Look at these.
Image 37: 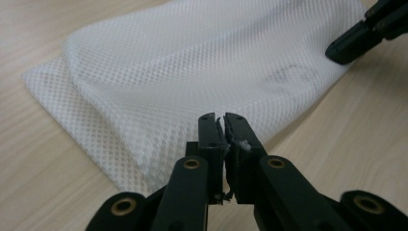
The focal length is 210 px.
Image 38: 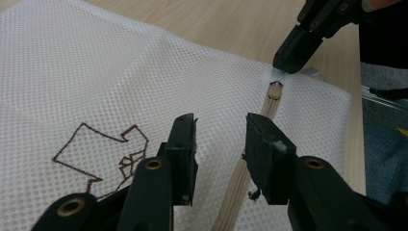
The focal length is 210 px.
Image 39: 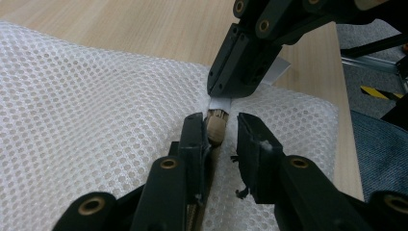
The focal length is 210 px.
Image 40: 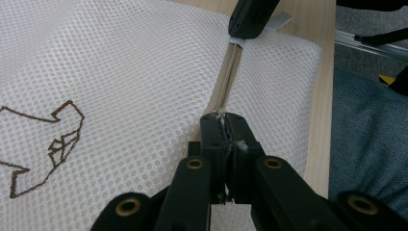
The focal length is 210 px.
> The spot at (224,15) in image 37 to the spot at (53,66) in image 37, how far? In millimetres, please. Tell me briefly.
180 mm or so.
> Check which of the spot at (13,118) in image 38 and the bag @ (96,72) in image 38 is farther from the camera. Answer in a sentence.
I think the bag @ (96,72) in image 38.
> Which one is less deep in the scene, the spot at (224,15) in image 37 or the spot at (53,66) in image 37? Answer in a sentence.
I'd say the spot at (53,66) in image 37.
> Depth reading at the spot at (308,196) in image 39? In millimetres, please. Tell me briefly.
52 mm, roughly.
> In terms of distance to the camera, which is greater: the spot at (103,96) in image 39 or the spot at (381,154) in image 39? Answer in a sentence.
The spot at (381,154) in image 39 is deeper.
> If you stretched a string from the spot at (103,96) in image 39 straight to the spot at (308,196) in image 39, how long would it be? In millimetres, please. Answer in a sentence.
I get 113 mm.
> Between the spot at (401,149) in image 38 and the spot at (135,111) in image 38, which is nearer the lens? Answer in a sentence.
The closer one is the spot at (135,111) in image 38.
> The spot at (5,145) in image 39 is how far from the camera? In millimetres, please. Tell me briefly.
About 103 mm from the camera.
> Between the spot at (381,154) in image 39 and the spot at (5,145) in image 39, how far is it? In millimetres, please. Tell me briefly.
Just about 262 mm.
